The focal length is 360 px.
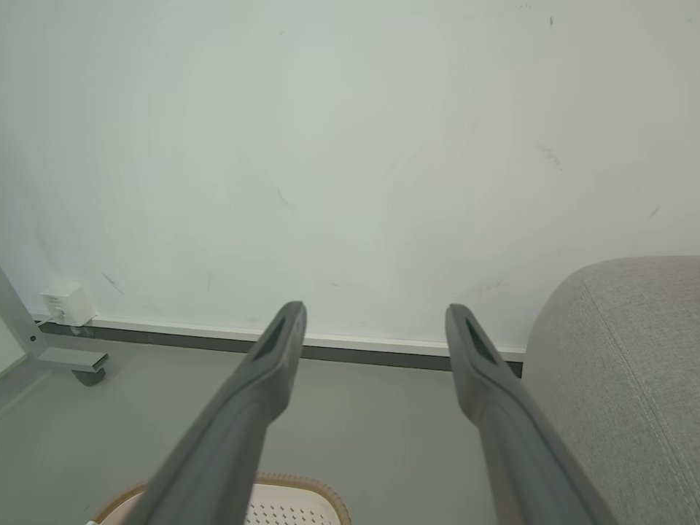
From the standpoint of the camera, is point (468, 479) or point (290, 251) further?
point (290, 251)

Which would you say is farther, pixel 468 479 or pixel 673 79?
pixel 468 479

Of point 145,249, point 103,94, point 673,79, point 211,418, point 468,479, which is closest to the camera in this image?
point 211,418

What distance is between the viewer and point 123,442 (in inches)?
25.74

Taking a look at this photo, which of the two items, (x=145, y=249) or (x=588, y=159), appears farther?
(x=145, y=249)

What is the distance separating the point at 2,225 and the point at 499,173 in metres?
1.095

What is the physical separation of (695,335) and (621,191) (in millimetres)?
300

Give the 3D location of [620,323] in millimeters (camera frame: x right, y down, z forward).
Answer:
(261, 58, 316)

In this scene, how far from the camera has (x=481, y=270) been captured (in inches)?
23.89

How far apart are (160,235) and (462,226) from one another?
0.595 metres

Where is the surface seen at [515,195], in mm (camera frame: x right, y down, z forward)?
(253, -105, 536)

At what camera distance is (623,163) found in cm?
47.4

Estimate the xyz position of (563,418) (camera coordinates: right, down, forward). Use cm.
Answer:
(21.0, 15.5, 32.1)

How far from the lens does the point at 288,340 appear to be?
91 mm

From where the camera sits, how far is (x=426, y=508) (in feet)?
1.591

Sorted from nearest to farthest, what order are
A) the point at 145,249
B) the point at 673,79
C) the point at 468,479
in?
the point at 673,79 → the point at 468,479 → the point at 145,249

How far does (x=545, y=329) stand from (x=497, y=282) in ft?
0.611

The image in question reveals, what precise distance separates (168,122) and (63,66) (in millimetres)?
205

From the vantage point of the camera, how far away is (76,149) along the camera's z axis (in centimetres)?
70.4

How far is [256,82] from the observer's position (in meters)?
0.562

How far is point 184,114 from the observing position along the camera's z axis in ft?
2.024

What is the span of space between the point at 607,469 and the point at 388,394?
18.99 inches

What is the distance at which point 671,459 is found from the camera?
202 millimetres
